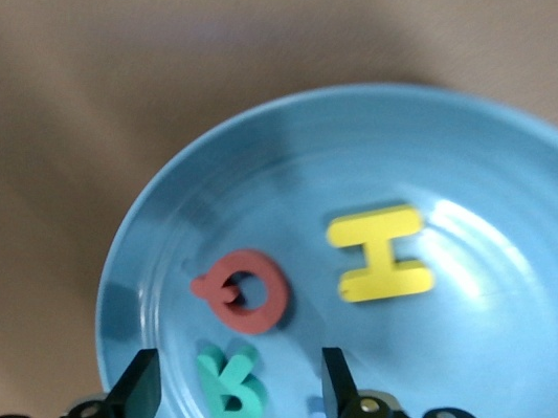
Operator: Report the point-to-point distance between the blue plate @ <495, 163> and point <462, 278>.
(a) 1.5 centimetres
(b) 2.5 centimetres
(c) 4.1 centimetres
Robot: c
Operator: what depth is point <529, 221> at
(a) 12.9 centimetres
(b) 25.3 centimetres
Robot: a
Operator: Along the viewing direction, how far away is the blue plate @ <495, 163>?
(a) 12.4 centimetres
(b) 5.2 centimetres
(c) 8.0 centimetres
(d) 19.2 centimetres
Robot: a
